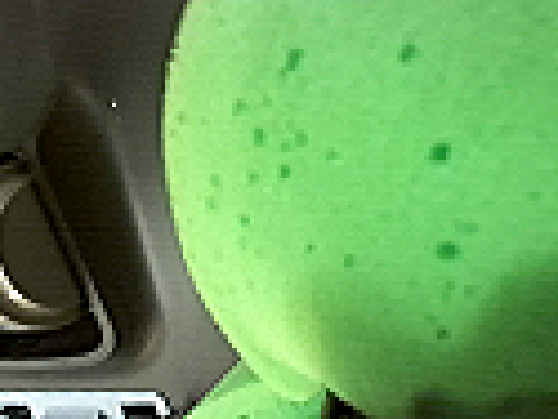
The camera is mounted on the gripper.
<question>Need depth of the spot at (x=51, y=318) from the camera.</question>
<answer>274 millimetres</answer>
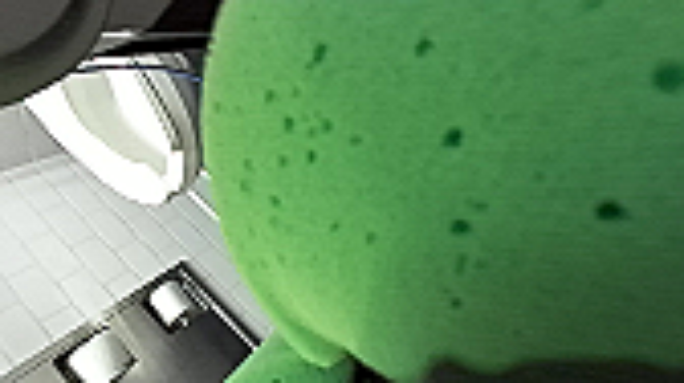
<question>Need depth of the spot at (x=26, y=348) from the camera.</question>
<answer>869 millimetres</answer>
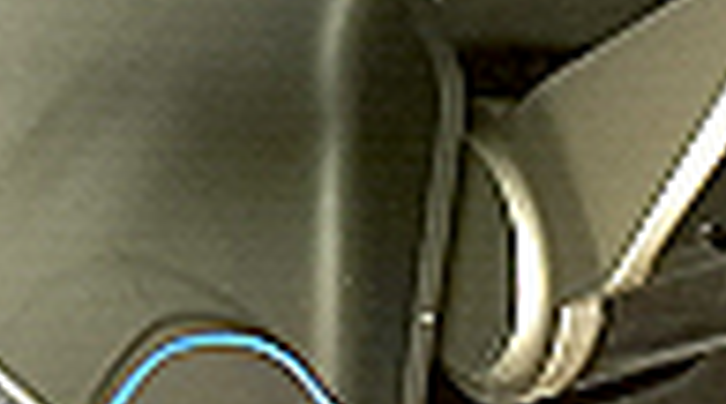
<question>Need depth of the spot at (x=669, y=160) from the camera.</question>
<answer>189 millimetres</answer>
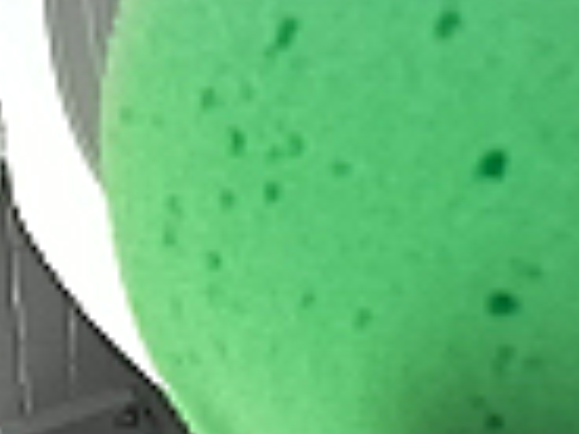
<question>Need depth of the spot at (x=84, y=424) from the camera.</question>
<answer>959 millimetres</answer>
